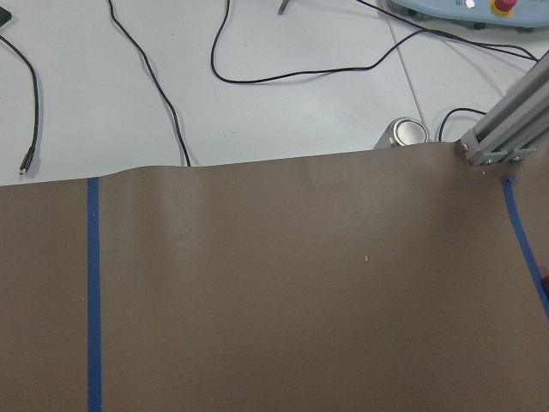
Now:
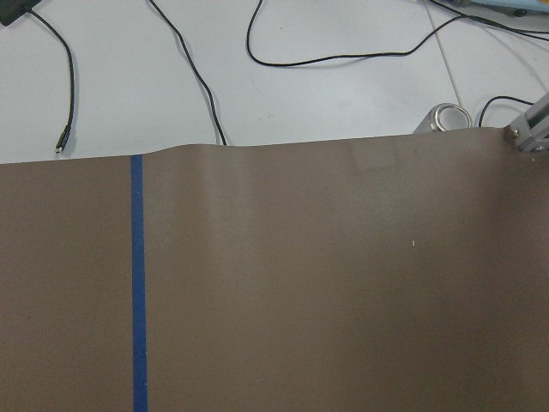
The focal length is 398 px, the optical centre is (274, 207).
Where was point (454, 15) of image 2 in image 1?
[415, 29]
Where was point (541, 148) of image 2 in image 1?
[490, 161]
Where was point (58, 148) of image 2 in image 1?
[22, 170]
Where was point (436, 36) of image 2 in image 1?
[397, 50]
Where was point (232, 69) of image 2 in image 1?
[197, 87]
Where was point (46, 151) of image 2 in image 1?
[10, 173]
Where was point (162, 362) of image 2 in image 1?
[116, 384]
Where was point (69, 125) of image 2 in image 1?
[33, 147]
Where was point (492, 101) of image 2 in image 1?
[452, 113]
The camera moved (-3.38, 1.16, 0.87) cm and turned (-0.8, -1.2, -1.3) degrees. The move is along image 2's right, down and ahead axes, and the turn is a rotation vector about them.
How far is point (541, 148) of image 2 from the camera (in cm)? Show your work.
In image 1: (490, 161)
Lens distortion: small
With the camera's turn undone = (490, 161) rotated by (0.8, 1.2, 1.3) degrees = (502, 160)
Shift in x = 502 - 541 = -39 px
Pixels from centre = 502 - 274 = 228 px
Depth = (focal length * move right - pixels from centre * move ahead) / shift = (398 * (-3.38) - 228 * 0.87) / (-39) = (-1345.24 - 198.36) / (-39) = -1543.6 / (-39) = 39.6 cm
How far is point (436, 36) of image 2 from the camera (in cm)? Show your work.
In image 1: (397, 50)
Lens distortion: small
With the camera's turn undone = (397, 50) rotated by (0.8, 1.2, 1.3) degrees = (411, 45)
Shift in x = 411 - 436 = -25 px
Pixels from centre = 411 - 274 = 137 px
Depth = (focal length * move right - pixels from centre * move ahead) / shift = (398 * (-3.38) - 137 * 0.87) / (-25) = (-1345.24 - 119.19) / (-25) = -1464.43 / (-25) = 58.6 cm
